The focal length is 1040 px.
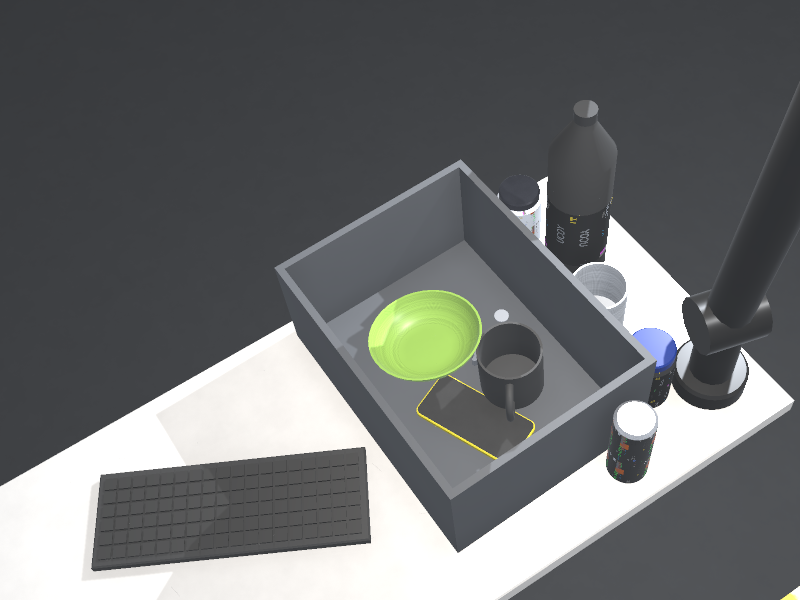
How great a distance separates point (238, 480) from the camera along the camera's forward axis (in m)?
1.363

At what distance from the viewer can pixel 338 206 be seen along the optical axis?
2.746m

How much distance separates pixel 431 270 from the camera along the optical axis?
1538 mm

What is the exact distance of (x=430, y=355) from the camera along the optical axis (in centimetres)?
137.3

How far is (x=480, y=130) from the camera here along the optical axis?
2847 mm

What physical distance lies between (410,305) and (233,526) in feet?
1.222

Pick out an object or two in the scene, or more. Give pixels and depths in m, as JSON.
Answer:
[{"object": "phone", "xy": [473, 418], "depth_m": 1.387}, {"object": "bottle", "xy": [580, 189], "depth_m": 1.333}]

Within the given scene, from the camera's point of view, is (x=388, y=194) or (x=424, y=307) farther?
(x=388, y=194)

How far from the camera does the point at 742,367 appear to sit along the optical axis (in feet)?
4.477

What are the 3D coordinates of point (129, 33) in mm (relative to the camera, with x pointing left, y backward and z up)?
(836, -3206, 823)

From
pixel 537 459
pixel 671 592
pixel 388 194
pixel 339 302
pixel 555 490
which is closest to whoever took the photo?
pixel 537 459

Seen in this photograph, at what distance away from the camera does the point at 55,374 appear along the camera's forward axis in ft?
8.326

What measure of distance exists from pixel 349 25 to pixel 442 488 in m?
2.233

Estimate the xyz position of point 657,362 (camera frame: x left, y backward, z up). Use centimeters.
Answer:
(-32.1, -129.5, -7.8)

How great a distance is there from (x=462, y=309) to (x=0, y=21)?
2.504 m

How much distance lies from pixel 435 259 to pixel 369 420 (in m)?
0.310

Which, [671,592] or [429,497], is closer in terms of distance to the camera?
[429,497]

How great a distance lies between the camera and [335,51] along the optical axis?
121.04 inches
